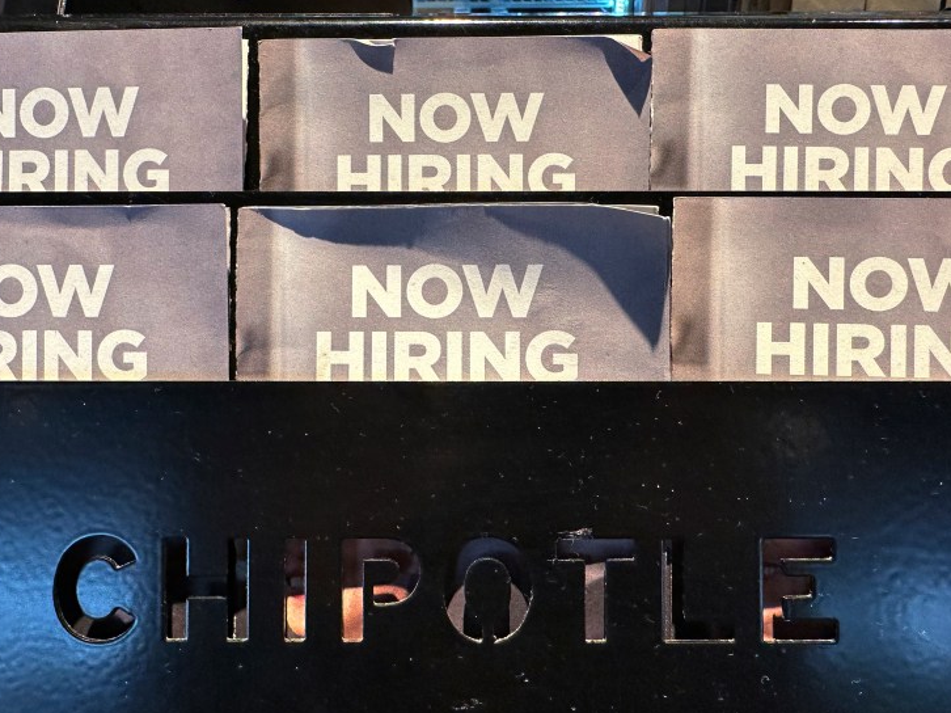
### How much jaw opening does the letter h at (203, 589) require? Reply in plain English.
I'd say 23 millimeters.

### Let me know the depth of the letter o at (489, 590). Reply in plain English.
It's 265 millimeters away.

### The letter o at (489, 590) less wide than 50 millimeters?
yes

